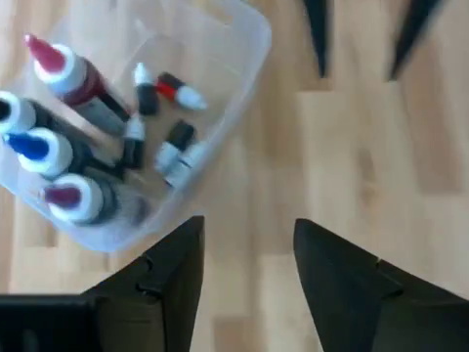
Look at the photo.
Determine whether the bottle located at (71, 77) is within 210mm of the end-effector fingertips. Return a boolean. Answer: true
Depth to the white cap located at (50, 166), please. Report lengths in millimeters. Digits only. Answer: 188
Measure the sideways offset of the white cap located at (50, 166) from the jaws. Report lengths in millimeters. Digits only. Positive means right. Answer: -116
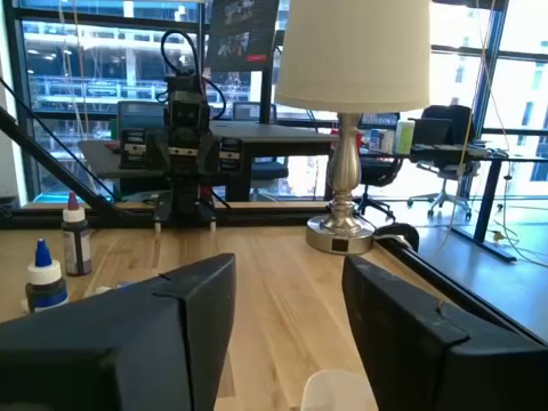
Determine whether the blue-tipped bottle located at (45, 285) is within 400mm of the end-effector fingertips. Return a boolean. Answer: true
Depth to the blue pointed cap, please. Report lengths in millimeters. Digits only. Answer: 338
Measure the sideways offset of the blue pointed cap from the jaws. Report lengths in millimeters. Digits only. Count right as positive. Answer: -209
